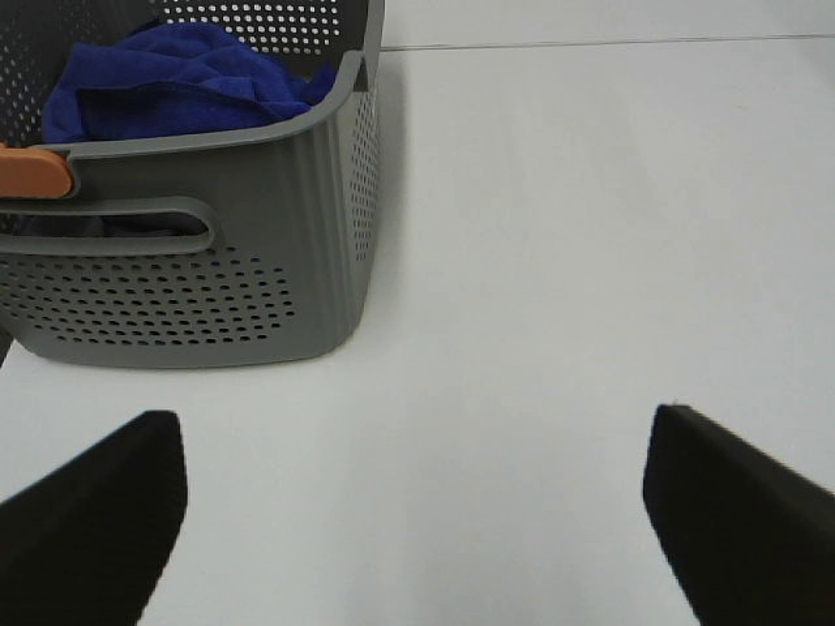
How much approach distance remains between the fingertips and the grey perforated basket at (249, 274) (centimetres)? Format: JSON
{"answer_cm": 23.0}
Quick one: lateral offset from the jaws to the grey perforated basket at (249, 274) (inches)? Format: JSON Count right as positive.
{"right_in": -3.4}
